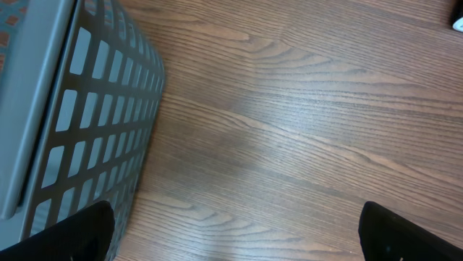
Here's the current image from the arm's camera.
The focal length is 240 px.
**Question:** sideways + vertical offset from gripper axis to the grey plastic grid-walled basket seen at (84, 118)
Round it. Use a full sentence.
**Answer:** To point right at the grey plastic grid-walled basket, I need to shift 4 inches left and 0 inches up.

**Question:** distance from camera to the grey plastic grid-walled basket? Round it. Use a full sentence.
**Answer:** From the viewpoint of this photo, the grey plastic grid-walled basket is 6 inches away.

